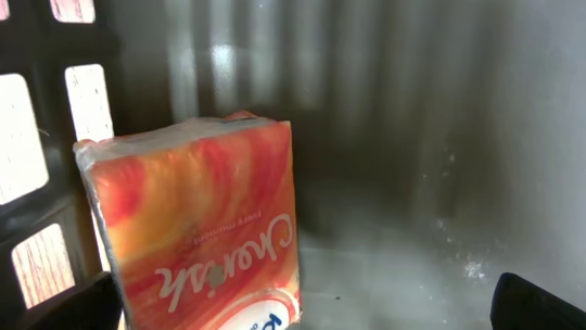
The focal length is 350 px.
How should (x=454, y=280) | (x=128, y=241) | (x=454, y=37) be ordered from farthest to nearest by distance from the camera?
(x=454, y=280)
(x=454, y=37)
(x=128, y=241)

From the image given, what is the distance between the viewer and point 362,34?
0.337 feet

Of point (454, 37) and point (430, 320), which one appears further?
point (430, 320)

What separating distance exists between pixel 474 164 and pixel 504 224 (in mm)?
25

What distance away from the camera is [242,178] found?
9.6 centimetres

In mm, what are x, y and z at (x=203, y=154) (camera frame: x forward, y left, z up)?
(87, 22, 3)

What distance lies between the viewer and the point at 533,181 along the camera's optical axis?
11.1cm

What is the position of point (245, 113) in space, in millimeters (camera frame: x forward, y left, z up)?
(114, 15, 17)

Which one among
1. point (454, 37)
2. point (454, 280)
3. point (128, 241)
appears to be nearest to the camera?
point (128, 241)

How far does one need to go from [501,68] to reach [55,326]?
128 mm

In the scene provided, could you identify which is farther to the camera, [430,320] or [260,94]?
[430,320]

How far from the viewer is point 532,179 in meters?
0.110

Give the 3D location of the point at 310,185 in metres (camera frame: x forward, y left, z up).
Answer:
(0.121, -0.006, -0.007)

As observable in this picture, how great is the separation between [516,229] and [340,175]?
2.46 inches

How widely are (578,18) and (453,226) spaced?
0.230 ft

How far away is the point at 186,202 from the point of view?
0.086m

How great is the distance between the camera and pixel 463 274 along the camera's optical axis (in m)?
0.125

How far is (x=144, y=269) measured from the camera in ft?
0.269

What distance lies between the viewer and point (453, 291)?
128 millimetres

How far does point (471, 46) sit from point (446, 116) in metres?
0.021

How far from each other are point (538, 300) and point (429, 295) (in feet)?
0.198

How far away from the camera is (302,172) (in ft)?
0.394

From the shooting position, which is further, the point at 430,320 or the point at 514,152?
the point at 430,320
